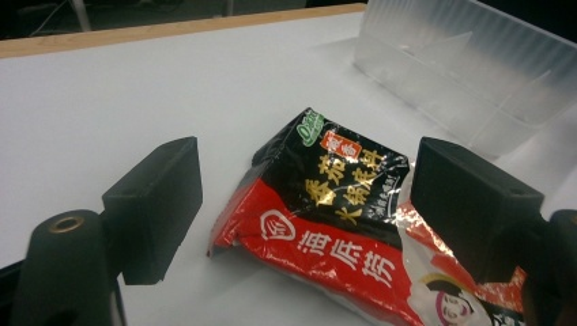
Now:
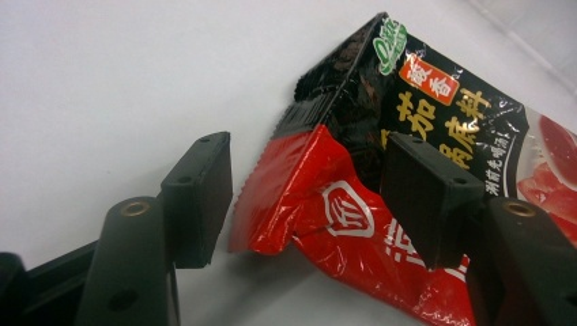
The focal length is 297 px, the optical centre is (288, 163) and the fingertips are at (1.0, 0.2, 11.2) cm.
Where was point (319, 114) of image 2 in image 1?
[260, 173]
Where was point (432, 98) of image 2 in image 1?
[343, 157]
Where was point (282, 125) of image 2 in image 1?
[242, 182]
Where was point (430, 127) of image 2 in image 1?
[341, 175]
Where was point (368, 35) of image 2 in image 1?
[295, 124]
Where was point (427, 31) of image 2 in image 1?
[353, 113]
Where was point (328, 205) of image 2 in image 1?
[263, 223]
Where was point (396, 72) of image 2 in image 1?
[318, 143]
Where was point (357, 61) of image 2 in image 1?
[285, 141]
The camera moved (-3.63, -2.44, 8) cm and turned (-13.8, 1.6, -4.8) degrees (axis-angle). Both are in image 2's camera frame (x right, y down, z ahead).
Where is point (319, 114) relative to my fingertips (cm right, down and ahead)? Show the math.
In image 1: (260, 173)
Lens distortion: small
With the camera's turn undone = (260, 173) rotated by (13.8, -1.6, 4.8) degrees = (253, 98)
Disparity in x = 253 − 319 = -66 px
Pixels from centre = 253 − 288 = -35 px
Depth = (focal length × move right − pixels from centre × move ahead) / disparity = (297 × (-3.63) − (-35) × 8) / (-66) = (-1078.11 − (-280)) / (-66) = -798.11 / (-66) = 12.1 cm
Right of the camera = (x − centre x) × depth / focal length = (319 − 288) × 12.1 / 297 = 1.3 cm
Down from the camera = (y − centre y) × depth / focal length = (114 − 163) × 12.1 / 297 = -2.0 cm
From the fingertips = (right, down, depth) − fingertips = (1.3, -2.0, 12.1) − (1.0, 0.2, 11.2) = (0.3, -2.2, 0.9) cm
Between the fingers? no
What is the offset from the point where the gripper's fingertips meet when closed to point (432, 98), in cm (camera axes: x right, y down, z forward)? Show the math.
In image 1: (343, 157)
Lens distortion: small
With the camera's turn undone = (343, 157) rotated by (13.8, -1.6, 4.8) degrees = (339, 88)
Disparity in x = 339 − 432 = -93 px
Pixels from centre = 339 − 288 = 51 px
Depth = (focal length × move right − pixels from centre × move ahead) / disparity = (297 × (-3.63) − 51 × 8) / (-93) = (-1078.11 − 408) / (-93) = -1486.11 / (-93) = 16.0 cm
Right of the camera = (x − centre x) × depth / focal length = (432 − 288) × 16.0 / 297 = 7.8 cm
Down from the camera = (y − centre y) × depth / focal length = (98 − 163) × 16.0 / 297 = -3.5 cm
From the fingertips = (right, down, depth) − fingertips = (7.8, -3.5, 16.0) − (1.0, 0.2, 11.2) = (6.8, -3.7, 4.8) cm
Between the fingers? no
